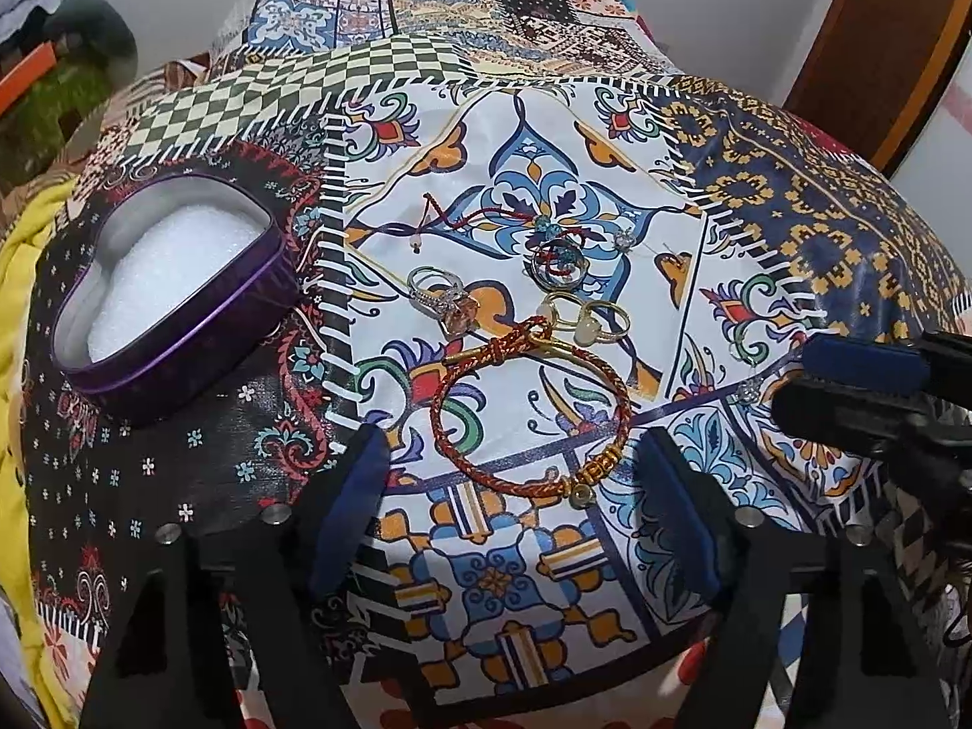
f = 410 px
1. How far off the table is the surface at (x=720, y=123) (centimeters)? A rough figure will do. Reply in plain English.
It's 4 cm up.
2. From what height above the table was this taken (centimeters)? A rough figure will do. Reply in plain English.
It's 11 cm up.
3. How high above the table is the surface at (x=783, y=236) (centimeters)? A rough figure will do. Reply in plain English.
Its height is 3 cm.
